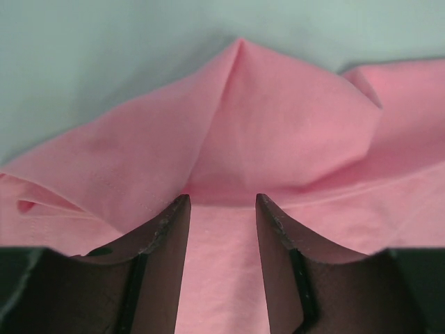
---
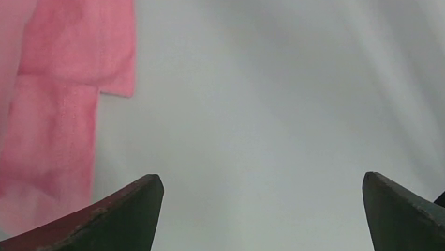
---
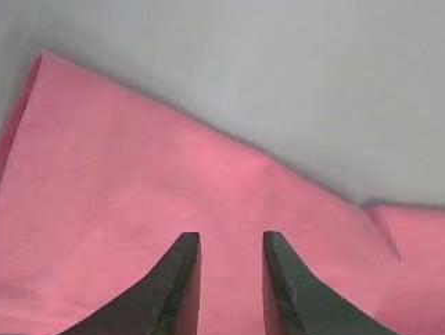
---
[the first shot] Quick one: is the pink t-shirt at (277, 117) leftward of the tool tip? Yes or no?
No.

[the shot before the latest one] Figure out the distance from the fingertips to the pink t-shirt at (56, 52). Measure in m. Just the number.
0.159

